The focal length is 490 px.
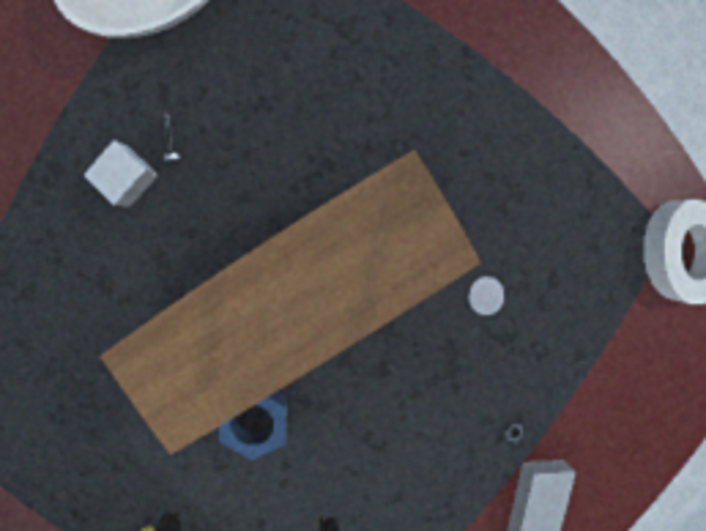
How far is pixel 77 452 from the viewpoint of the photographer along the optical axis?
22.4 centimetres

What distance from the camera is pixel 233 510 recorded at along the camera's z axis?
0.774 ft

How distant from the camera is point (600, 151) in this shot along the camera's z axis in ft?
0.817

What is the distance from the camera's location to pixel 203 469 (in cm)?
23.3

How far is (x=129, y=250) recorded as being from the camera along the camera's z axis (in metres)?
0.224

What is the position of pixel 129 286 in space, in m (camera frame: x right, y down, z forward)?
(-0.109, 0.008, 0.224)

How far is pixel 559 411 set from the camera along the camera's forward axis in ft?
0.832

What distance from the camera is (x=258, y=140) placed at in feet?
0.749

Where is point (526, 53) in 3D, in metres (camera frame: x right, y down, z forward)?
(0.096, -0.116, 0.242)

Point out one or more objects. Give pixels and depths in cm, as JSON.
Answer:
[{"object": "cube", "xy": [121, 173], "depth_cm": 20.1}, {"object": "coin", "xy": [485, 296], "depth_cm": 24.3}, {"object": "nut", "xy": [258, 439], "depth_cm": 22.5}, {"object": "block", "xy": [294, 302], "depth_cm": 16.3}]

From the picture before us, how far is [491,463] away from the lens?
25.1 cm
